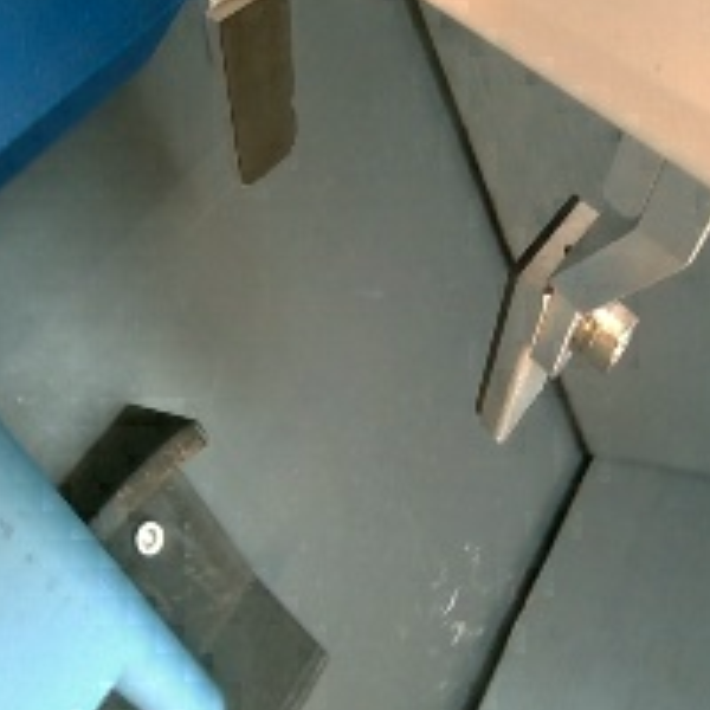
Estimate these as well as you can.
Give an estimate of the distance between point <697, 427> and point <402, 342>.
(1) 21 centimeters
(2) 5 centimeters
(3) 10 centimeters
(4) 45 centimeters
(1) 21 centimeters

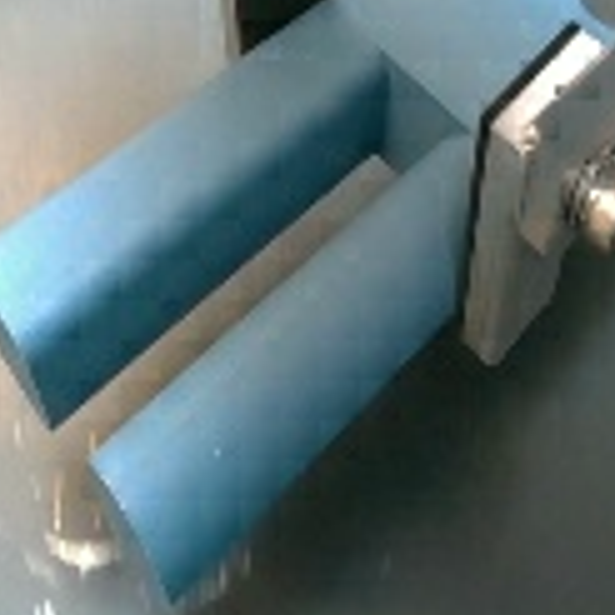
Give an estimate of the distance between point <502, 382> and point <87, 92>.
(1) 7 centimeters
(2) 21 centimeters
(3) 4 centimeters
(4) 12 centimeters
(4) 12 centimeters

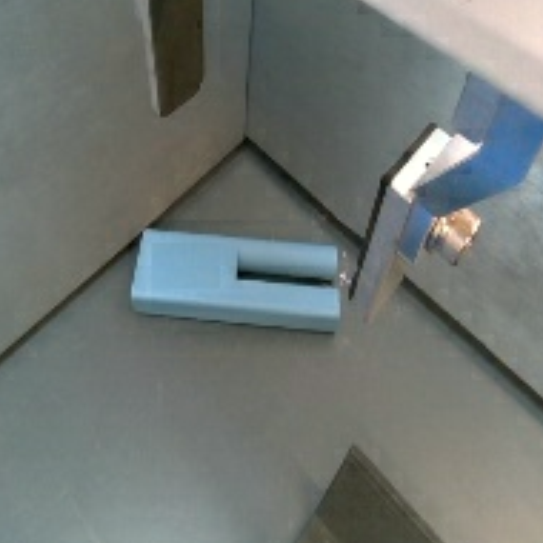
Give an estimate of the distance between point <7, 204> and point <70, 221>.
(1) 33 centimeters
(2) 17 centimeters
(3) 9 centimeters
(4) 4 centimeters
(4) 4 centimeters

